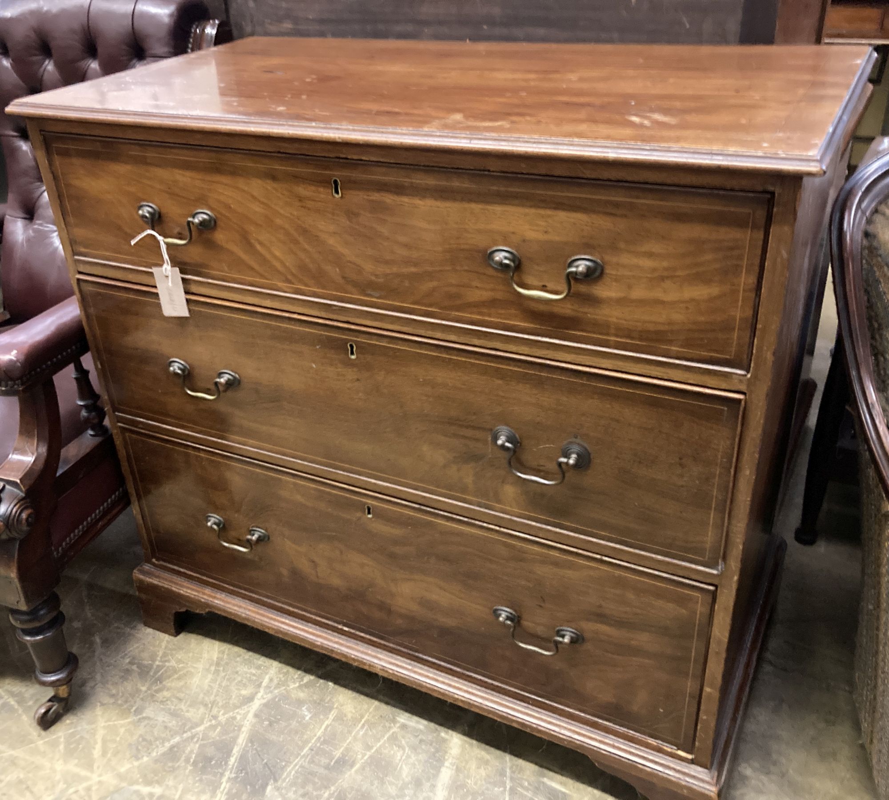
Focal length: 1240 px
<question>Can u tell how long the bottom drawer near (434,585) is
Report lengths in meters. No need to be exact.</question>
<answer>0.80 meters.</answer>
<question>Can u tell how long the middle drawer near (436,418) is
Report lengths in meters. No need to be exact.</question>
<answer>0.80 meters.</answer>
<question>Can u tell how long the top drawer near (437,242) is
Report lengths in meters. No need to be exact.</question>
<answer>0.80 meters.</answer>
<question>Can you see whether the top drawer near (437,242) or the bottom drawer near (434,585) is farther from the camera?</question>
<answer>The bottom drawer.</answer>
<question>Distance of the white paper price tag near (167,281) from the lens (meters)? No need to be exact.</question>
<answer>1.59 meters.</answer>
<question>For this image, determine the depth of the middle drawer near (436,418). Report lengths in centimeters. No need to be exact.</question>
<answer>152 centimeters.</answer>
